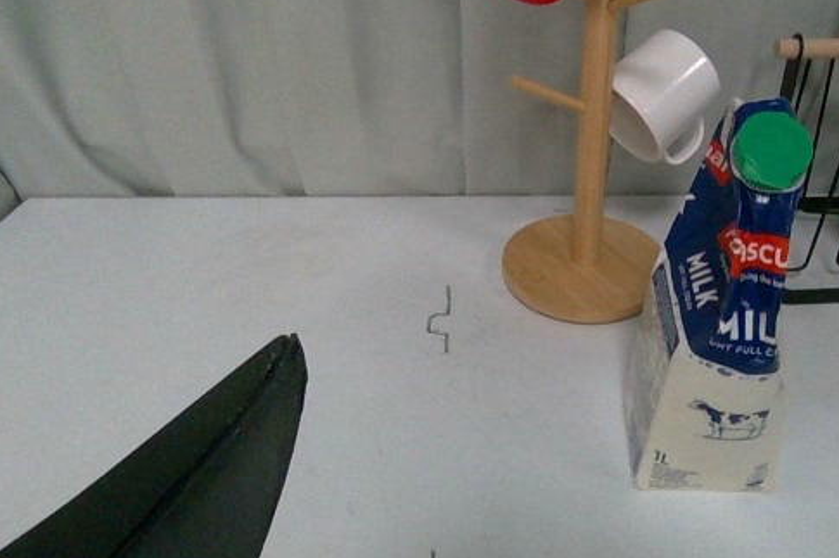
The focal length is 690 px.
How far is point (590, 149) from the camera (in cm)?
46.1
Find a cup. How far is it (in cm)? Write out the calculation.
Location: (668, 82)
Opposite edges: (642, 157), (682, 34)
Span in pixels = √((682 - 642)² + (157 - 34)²) = 129 px
Real span ≈ 8.9 cm
Distance from the camera = focal length × real span / span in pixels = 690 × 8.9 / 129 = 47.6 cm
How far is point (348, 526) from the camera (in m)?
0.352
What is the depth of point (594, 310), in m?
0.474
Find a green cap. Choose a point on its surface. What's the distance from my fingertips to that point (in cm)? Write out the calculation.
Where the fingertips would meet: pixel (572, 342), depth ≈ 10.2 cm
Green cap: pixel (772, 147), depth ≈ 27.0 cm
Forward = object depth - fingertip depth = 27.0 - 10.2 = 16.8 cm
Right of the fingertips ≈ 9.3 cm
Down from the fingertips ≈ -4.1 cm
Total distance = √(forward² + right² + down²) = √(16.8² + 9.3² + (-4.1)²) = 19.6 cm
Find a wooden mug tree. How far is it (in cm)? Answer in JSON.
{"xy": [578, 268], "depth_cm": 51.2}
